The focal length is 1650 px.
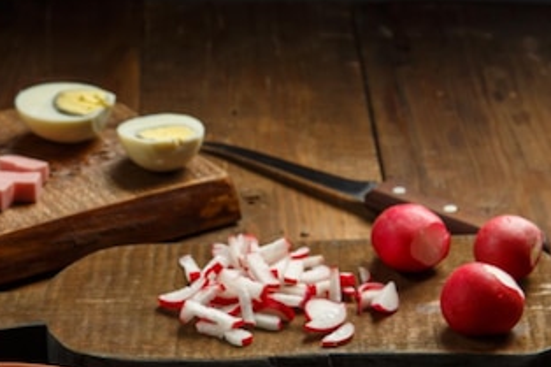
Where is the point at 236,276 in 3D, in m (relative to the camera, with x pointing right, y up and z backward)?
(-0.05, -0.13, -2.28)

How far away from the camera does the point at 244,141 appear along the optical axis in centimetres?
303

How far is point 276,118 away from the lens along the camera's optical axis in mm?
3128

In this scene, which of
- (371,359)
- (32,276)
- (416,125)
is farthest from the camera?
(416,125)

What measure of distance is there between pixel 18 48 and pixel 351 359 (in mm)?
1539

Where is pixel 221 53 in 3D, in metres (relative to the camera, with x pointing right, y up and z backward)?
(-0.11, 0.27, -3.42)

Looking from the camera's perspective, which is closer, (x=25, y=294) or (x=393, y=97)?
(x=25, y=294)

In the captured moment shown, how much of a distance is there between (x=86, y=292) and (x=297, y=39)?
1321 mm

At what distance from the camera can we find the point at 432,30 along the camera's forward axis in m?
3.57

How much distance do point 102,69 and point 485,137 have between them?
79 centimetres

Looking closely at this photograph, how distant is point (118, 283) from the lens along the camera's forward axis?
2.34 m

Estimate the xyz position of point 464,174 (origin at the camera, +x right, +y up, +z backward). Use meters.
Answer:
(0.33, 0.01, -2.91)

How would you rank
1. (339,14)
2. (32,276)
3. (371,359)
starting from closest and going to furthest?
(371,359) < (32,276) < (339,14)

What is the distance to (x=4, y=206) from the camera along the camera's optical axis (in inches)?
101

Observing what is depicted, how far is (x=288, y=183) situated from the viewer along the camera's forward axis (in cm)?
287

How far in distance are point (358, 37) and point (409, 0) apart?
286mm

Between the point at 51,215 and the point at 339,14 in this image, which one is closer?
the point at 51,215

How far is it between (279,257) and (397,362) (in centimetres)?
34

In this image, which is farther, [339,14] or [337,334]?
[339,14]

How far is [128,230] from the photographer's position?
2.60 meters

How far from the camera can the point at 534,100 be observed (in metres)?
3.23

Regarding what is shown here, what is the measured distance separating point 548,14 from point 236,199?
1238 millimetres

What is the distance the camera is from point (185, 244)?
2448mm
